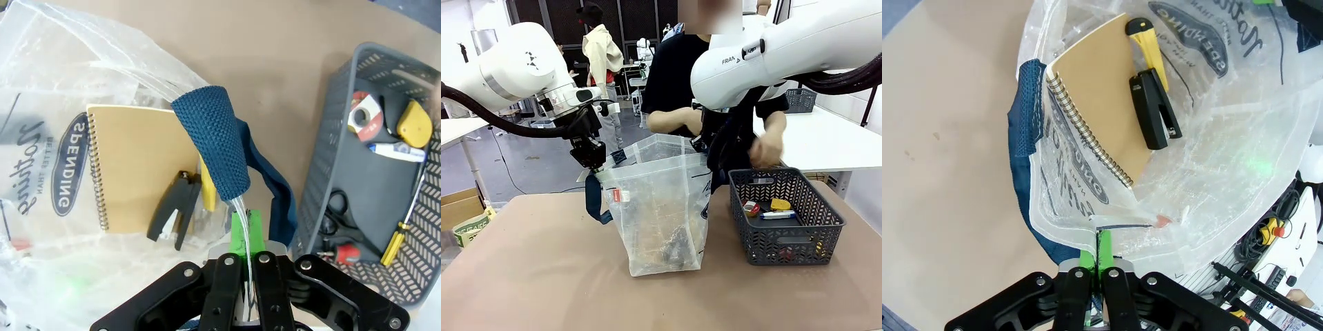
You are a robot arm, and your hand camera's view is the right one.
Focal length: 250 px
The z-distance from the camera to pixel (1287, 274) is 83.9 cm.
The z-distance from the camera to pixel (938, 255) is 33.5 cm.
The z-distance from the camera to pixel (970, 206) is 34.1 cm.
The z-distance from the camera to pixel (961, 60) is 28.9 cm.
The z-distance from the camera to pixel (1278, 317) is 90.5 cm.
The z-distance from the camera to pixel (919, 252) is 32.1 cm.
